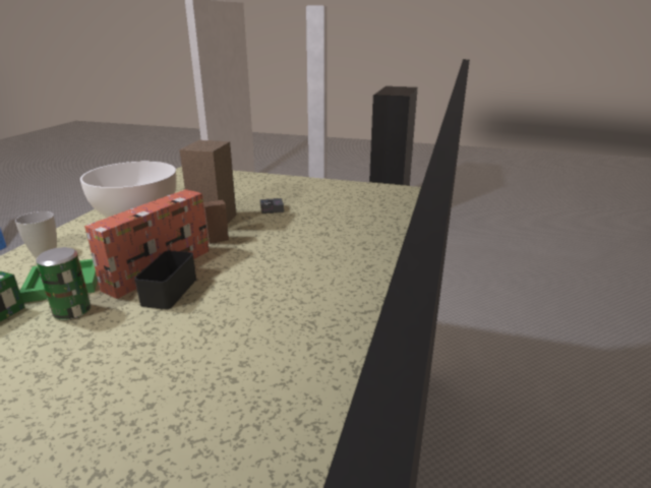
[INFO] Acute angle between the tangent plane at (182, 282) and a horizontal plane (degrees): 90 deg
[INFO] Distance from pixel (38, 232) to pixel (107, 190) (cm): 18.0cm
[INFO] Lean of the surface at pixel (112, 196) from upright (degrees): 4 deg
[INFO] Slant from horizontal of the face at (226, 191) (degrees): 90 deg
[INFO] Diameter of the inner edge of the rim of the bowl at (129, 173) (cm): 22.9cm
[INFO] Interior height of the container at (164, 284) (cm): 5.8cm
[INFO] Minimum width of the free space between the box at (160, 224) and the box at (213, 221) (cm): 2.9cm
